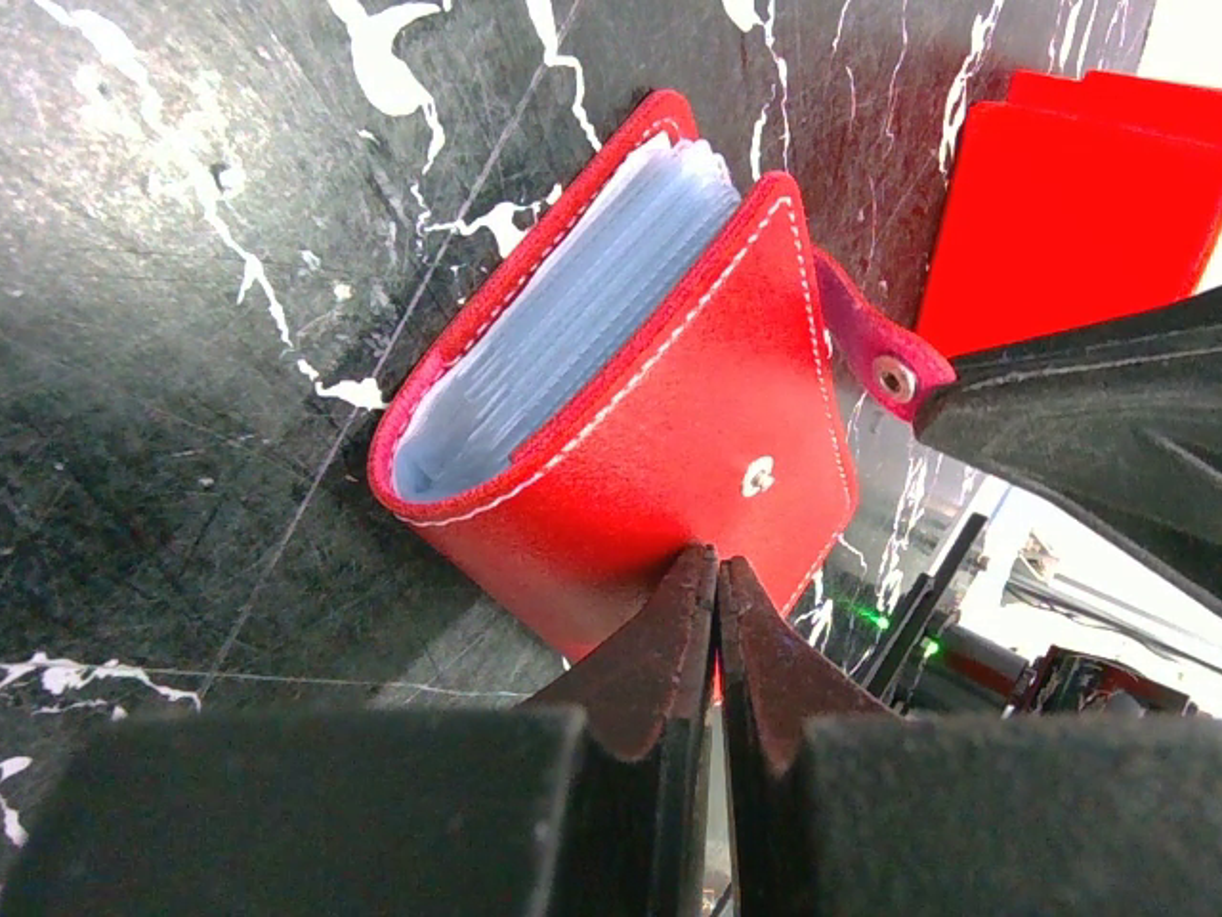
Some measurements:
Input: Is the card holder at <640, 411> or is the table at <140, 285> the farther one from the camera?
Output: card holder
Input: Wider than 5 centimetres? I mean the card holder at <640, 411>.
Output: yes
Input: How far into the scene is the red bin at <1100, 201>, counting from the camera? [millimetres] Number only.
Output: 235
